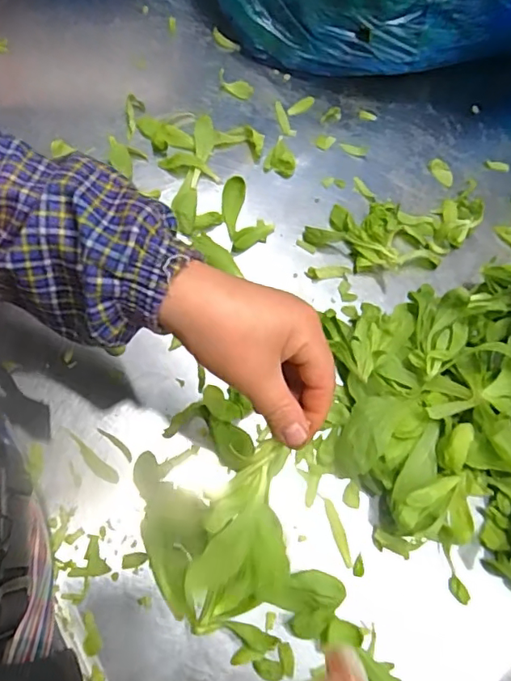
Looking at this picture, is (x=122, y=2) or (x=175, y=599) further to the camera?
(x=122, y=2)

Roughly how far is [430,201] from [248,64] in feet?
0.906

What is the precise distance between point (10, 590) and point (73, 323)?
0.152 m

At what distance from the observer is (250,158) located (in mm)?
556

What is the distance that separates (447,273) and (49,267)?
40.7cm

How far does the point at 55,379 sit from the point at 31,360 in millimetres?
28

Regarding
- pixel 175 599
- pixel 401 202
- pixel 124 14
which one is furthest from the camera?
pixel 124 14

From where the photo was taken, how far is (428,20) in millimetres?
512

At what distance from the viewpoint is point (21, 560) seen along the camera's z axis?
0.935 feet

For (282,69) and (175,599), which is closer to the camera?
(175,599)

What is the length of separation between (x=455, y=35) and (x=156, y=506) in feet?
1.781

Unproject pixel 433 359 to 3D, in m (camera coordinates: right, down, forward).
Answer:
(0.149, 0.012, 0.455)

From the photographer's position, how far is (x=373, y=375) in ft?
1.551

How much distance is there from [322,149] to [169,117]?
0.584 ft

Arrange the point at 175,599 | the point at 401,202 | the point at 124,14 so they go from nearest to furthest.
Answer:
the point at 175,599
the point at 401,202
the point at 124,14

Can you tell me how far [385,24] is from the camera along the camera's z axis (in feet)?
1.681

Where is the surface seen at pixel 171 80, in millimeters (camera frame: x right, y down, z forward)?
(-107, -320, 598)

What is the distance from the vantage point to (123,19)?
2.013 ft

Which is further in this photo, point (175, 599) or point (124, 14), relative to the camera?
point (124, 14)

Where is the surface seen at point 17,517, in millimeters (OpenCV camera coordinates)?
(-135, 96, 286)

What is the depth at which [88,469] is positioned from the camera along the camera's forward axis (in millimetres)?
425

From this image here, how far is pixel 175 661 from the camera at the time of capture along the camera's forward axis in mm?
393

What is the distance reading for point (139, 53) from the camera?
1.996ft
